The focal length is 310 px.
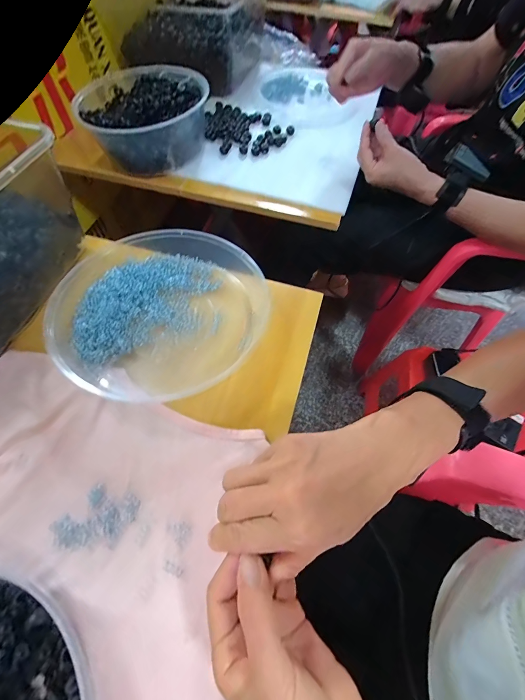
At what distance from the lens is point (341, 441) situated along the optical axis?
20.7 cm

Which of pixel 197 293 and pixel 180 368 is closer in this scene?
pixel 180 368

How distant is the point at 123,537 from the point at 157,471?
0.06 meters

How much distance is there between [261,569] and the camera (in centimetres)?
18.8

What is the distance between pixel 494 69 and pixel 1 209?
845 mm

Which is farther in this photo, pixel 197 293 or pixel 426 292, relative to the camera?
pixel 426 292

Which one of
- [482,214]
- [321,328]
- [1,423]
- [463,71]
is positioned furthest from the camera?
[321,328]

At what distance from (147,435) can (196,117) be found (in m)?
0.55

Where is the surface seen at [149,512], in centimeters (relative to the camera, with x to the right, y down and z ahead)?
(-10.0, 14.4, 27.1)

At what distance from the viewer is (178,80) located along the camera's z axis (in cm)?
57.1

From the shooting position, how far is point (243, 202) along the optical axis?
1.815ft

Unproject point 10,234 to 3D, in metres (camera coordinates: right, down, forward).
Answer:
(-0.270, -0.124, 0.330)

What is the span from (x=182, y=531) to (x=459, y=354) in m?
0.61

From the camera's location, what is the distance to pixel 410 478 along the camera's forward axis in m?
0.21

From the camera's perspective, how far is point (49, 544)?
0.840 ft

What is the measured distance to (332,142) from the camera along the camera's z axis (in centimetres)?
65.1

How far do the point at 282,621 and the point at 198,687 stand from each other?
81 mm

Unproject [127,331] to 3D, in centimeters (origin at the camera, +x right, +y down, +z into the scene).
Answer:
(-15.3, -2.1, 34.7)

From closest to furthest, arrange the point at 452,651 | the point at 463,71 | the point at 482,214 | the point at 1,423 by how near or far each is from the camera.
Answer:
the point at 452,651 → the point at 1,423 → the point at 482,214 → the point at 463,71

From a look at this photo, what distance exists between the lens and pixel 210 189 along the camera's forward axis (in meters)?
0.55

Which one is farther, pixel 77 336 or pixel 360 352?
pixel 360 352

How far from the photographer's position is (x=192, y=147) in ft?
1.86

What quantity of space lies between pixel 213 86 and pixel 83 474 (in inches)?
31.63
